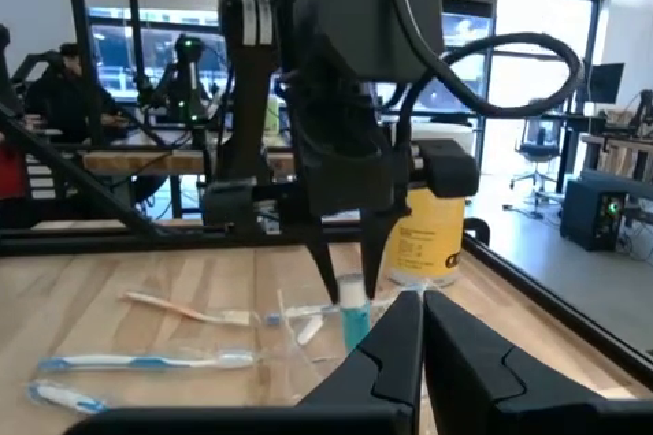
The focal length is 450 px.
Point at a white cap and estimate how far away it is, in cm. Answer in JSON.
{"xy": [351, 282], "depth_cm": 29.6}
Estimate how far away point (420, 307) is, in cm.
9.5
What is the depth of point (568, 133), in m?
4.230
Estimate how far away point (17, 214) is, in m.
1.527
